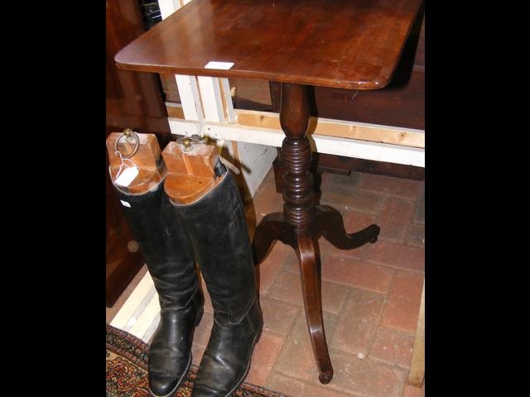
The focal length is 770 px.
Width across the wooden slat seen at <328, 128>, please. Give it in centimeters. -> 4.4 cm
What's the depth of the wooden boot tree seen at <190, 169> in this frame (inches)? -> 65.6 in
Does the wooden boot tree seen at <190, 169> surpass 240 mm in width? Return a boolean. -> False
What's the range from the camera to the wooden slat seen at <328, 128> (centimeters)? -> 224.4 cm
